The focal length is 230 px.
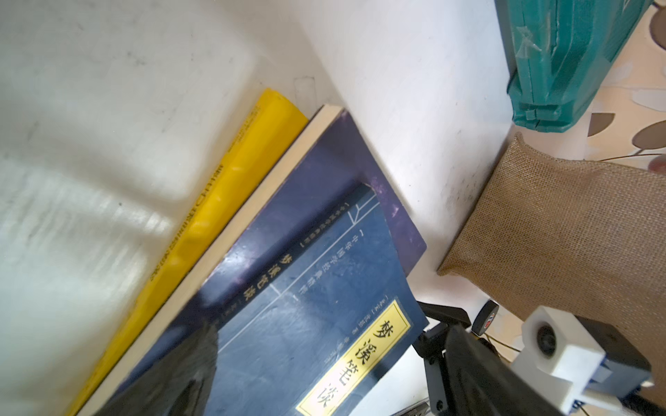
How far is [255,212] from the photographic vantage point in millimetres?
98

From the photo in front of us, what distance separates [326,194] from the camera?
0.113m

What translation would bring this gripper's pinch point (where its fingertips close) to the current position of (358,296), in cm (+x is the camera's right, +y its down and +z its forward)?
(1.6, 0.1, 4.9)

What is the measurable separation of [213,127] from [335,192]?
6.1 cm

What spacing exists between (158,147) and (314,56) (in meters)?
0.080

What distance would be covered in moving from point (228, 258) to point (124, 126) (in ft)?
0.193

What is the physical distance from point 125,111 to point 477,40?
0.231m

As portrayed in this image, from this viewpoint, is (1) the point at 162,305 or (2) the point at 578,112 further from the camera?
(2) the point at 578,112

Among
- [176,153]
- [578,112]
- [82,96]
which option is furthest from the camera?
[578,112]

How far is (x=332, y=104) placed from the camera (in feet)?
0.423

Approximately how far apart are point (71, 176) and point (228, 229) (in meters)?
0.054

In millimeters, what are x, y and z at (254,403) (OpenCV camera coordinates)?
(-42, 99, 125)

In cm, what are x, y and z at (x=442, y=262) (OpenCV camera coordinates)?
(14.6, 6.8, 30.8)

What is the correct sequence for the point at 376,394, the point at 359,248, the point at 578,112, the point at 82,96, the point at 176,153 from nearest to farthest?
the point at 82,96
the point at 176,153
the point at 359,248
the point at 578,112
the point at 376,394

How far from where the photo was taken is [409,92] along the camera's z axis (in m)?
0.158

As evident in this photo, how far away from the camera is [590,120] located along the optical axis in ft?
1.696

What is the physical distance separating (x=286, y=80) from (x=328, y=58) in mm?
25

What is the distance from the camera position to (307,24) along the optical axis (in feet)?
0.349

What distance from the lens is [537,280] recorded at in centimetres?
25.3

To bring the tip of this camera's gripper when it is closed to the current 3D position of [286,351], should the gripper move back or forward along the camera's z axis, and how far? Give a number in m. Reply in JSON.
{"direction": "forward", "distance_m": 0.030}

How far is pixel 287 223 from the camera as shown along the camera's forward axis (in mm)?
106

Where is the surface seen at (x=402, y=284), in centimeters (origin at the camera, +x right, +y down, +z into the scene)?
(5.0, 5.1, 16.4)

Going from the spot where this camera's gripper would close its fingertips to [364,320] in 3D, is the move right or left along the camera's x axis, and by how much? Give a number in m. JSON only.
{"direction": "right", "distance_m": 0.021}

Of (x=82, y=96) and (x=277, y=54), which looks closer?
(x=82, y=96)

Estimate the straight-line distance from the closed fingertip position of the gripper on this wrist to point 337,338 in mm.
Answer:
56

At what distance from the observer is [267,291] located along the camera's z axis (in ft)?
0.349

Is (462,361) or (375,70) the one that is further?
(375,70)
